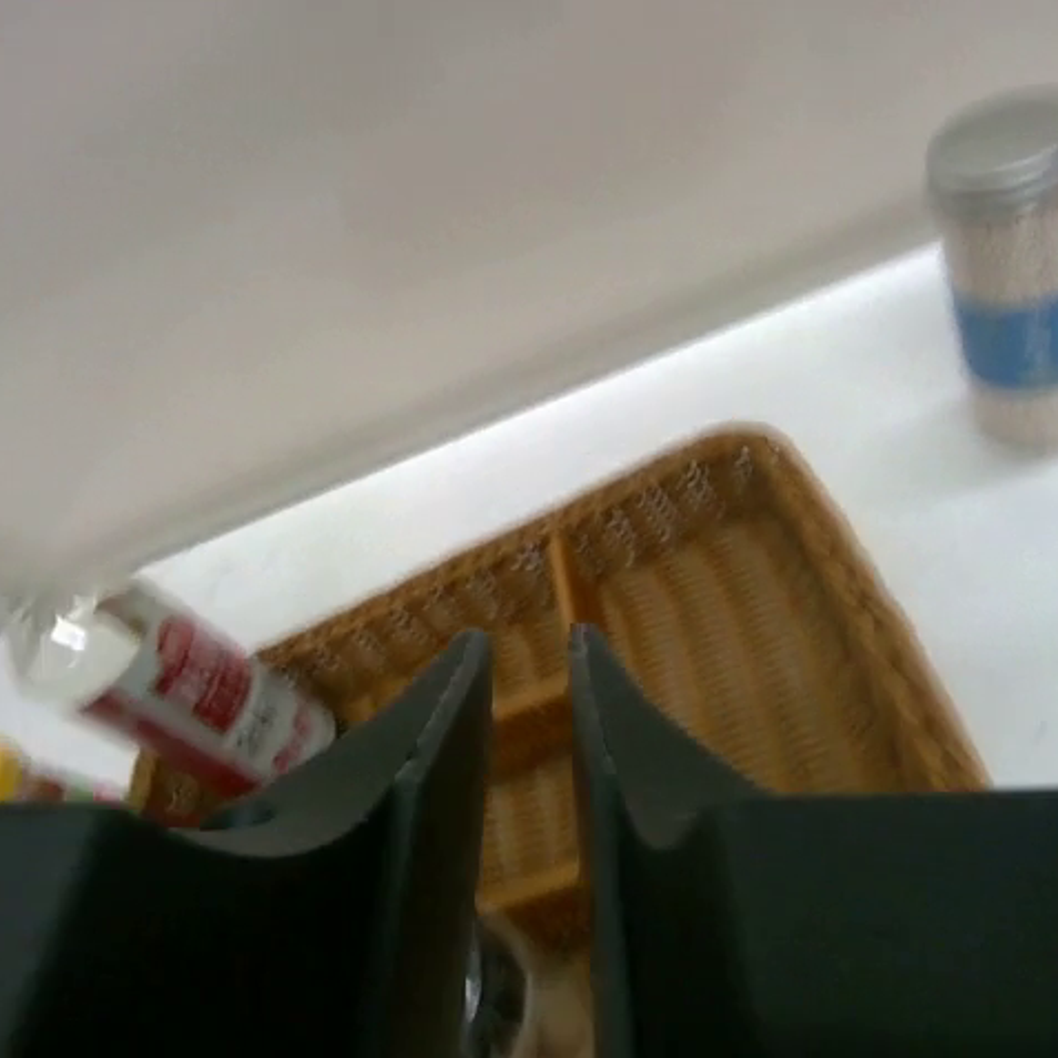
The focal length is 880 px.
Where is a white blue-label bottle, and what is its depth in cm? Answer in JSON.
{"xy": [1016, 271], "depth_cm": 34.7}
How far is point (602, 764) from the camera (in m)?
0.087
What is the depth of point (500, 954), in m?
0.268
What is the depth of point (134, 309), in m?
0.609
